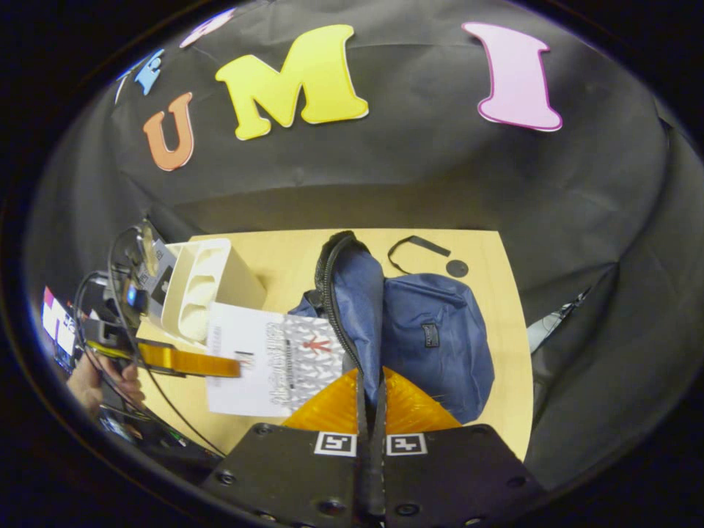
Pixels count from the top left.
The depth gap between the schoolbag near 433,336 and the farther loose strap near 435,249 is 17.8 centimetres.
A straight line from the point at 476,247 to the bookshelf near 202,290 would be 65.5 centimetres long.
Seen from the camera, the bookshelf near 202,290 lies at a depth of 41.5 centimetres.
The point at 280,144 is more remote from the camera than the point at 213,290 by 8.2 centimetres.
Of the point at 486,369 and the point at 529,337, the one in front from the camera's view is the point at 486,369.
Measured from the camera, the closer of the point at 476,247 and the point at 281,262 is the point at 476,247.
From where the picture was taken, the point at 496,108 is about 26.2 centimetres away.
